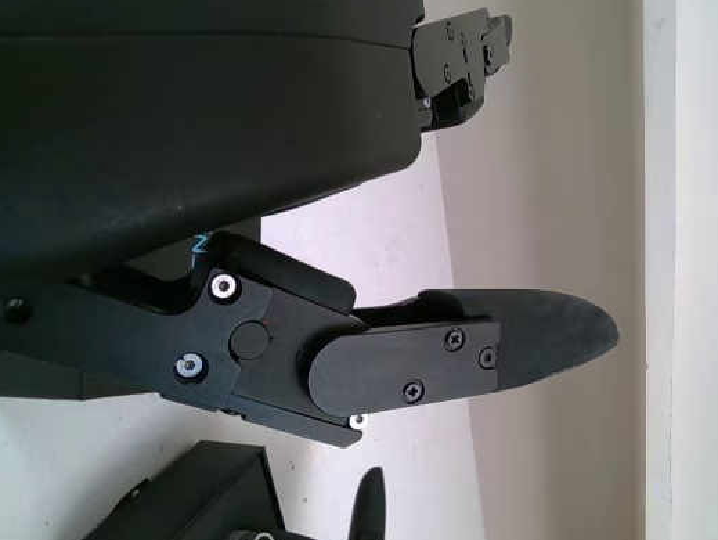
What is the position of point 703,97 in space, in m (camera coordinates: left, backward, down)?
(-0.308, -0.476, -0.154)

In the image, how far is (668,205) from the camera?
19.93 inches

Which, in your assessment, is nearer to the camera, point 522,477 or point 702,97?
point 702,97

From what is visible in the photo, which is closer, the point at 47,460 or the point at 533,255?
the point at 47,460

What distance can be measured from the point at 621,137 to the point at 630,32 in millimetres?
94

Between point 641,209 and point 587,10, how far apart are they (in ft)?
0.646

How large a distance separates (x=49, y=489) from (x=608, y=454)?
59.9 cm

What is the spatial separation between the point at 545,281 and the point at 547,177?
4.47 inches

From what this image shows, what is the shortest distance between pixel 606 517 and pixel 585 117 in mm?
470

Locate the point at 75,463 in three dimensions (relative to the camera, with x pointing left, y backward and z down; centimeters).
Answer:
(10.5, -20.2, 7.2)

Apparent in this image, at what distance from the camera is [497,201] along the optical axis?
591 millimetres

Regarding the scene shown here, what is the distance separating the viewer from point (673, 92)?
47.9 centimetres

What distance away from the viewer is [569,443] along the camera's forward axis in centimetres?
63.4

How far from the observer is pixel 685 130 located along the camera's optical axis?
489 millimetres

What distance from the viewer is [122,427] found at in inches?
8.71

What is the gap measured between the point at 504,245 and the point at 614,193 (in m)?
0.125

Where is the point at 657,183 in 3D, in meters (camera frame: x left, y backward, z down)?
(-0.283, -0.505, -0.082)

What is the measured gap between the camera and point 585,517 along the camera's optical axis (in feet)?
2.140

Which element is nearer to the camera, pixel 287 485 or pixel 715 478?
pixel 287 485

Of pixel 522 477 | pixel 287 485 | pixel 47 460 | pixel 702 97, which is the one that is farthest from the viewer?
pixel 522 477

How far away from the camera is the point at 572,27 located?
512 millimetres

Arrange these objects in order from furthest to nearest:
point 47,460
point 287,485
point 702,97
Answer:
point 702,97, point 287,485, point 47,460

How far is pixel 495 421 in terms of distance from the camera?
666 mm
